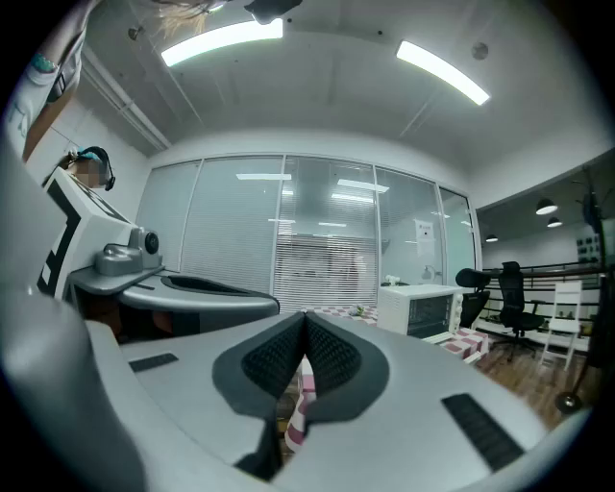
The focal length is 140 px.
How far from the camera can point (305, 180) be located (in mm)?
1487

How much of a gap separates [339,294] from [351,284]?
0.482 ft

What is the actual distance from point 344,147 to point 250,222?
1426 millimetres

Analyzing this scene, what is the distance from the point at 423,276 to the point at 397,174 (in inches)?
50.49

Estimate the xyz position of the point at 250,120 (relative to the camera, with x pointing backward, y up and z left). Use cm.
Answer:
(-157.7, 171.9, 81.2)

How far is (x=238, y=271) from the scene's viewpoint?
52.04 inches

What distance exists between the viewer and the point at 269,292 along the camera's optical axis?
1.309 metres

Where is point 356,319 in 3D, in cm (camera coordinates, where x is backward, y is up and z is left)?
(-94.2, -54.5, -34.7)

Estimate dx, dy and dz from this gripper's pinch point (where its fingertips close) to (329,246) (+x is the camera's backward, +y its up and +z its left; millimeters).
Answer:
(-1294, 26, -207)

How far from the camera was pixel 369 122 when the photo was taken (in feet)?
5.414

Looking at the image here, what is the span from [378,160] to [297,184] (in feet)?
3.501

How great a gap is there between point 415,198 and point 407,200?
0.142m

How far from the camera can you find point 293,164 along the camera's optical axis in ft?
4.949

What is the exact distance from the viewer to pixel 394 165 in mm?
1568

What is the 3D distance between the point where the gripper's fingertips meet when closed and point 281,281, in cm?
129.1

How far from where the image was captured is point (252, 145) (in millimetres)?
1520

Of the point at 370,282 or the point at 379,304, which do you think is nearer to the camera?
the point at 379,304

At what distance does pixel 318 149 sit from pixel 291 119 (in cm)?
66.0

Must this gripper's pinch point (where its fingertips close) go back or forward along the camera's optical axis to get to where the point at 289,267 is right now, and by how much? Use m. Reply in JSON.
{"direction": "forward", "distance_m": 1.251}

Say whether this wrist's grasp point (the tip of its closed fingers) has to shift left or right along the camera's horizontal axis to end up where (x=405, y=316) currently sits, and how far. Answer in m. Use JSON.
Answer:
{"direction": "right", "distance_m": 0.425}

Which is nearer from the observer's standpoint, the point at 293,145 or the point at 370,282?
the point at 370,282

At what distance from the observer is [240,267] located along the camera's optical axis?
132.8cm

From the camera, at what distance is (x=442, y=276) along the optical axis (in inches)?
56.24

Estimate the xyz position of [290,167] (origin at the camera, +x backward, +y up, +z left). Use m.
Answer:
(-1.502, 0.850, 0.200)

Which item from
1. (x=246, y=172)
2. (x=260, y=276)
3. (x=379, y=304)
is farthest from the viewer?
(x=246, y=172)

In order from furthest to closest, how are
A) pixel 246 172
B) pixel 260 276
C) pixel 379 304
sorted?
1. pixel 246 172
2. pixel 260 276
3. pixel 379 304

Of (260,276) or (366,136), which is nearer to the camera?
(260,276)
